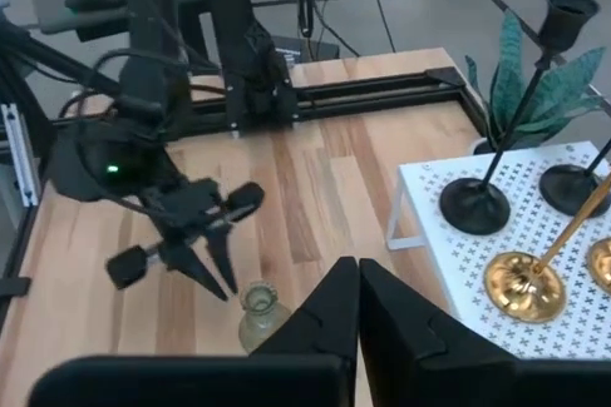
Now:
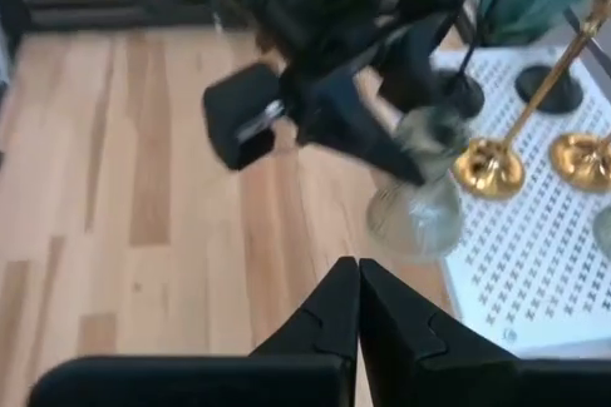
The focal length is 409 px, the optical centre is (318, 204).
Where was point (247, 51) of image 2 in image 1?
[264, 155]
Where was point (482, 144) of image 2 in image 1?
[515, 263]
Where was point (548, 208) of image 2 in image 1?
[597, 329]
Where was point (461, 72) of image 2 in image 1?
[484, 184]
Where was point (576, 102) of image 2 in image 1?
[606, 203]
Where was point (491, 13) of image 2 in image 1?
[503, 112]
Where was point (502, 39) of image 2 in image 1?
[516, 137]
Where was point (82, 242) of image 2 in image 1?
hidden
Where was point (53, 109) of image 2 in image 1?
[79, 228]
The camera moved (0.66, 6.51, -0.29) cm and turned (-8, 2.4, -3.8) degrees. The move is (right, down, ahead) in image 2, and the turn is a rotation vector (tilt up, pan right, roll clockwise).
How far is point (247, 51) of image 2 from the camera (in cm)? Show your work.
In image 1: (264, 155)
Lens distortion: small
Corrected for the turn = (264, 155) rotated by (8, -2.4, 3.8) degrees = (250, 91)
Disparity in y = 91 - 51 = 40 px
Pixels from centre = 91 - 204 = -113 px
Depth = (focal length × move down - pixels from centre × move ahead) / disparity = (409 × 6.51 - (-113) × (-0.29)) / 40 = (2662.59 - 32.77) / 40 = 2629.82 / 40 = 65.7 cm
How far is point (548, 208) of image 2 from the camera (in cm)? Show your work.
In image 1: (597, 329)
Lens distortion: small
Corrected for the turn = (597, 329) rotated by (8, -2.4, 3.8) degrees = (557, 283)
Disparity in y = 283 - 208 = 75 px
Pixels from centre = 283 - 204 = 79 px
Depth = (focal length × move down - pixels from centre × move ahead) / disparity = (409 × 6.51 - 79 × (-0.29)) / 75 = (2662.59 - (-22.91)) / 75 = 2685.5 / 75 = 35.8 cm
